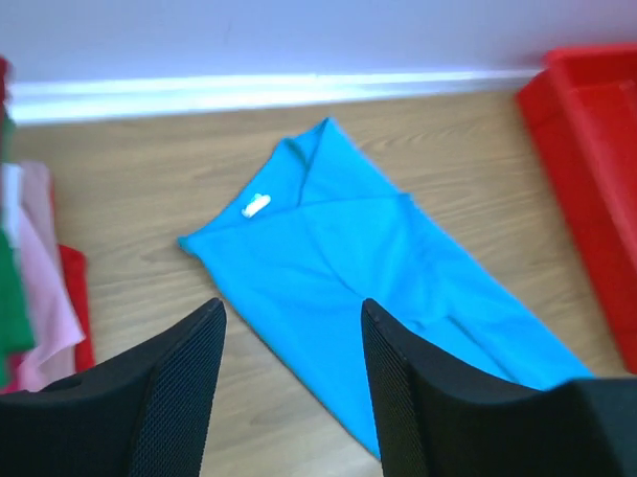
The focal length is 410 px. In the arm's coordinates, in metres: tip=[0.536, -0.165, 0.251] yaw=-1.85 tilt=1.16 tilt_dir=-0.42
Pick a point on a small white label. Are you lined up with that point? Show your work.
Small white label: pixel (259, 201)
Spot straight below the gripper: (215, 343)
Error right in the picture ~ 0.034 m
Error up in the picture ~ 0.136 m
Picture right, in the arm's axes = (cos(yaw), sin(yaw)) = (cos(-1.85), sin(-1.85)) = (-0.276, -0.961)
Picture up, in the arm's axes = (-sin(yaw), cos(yaw)) = (0.961, -0.276)
Move = error right * picture right + error up * picture up = 0.034 * (-0.276, -0.961) + 0.136 * (0.961, -0.276) = (0.121, -0.070) m
Goal = tip + move = (0.536, -0.165) + (0.121, -0.070) = (0.657, -0.235) m
Distance to move = sqrt(0.121**2 + (-0.070)**2) = 0.140 m
Lined up (within 0.02 m)? 0.140 >= 0.02, so no
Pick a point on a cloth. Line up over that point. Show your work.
Cloth: pixel (330, 237)
Spot straight below the gripper: (215, 343)
Error right in the picture ~ 0.108 m
Error up in the picture ~ 0.107 m
Picture right, in the arm's axes = (cos(yaw), sin(yaw)) = (cos(-1.85), sin(-1.85)) = (-0.276, -0.961)
Picture up, in the arm's axes = (-sin(yaw), cos(yaw)) = (0.961, -0.276)
Move = error right * picture right + error up * picture up = 0.108 * (-0.276, -0.961) + 0.107 * (0.961, -0.276) = (0.073, -0.133) m
Goal = tip + move = (0.536, -0.165) + (0.073, -0.133) = (0.609, -0.298) m
Distance to move = sqrt(0.073**2 + (-0.133)**2) = 0.152 m
Lined up before the move (within 0.02 m)? 0.152 >= 0.02, so no
